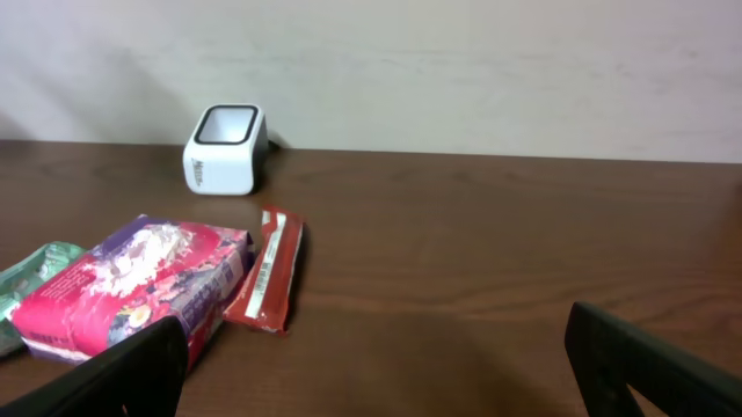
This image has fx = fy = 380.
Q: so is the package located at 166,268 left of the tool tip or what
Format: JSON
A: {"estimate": true}
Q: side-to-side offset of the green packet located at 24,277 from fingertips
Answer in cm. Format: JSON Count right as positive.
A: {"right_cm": -26.2}
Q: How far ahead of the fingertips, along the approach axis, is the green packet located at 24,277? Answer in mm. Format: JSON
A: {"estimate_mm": 162}
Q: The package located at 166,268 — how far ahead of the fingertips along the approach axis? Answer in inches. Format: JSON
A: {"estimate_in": 6.4}
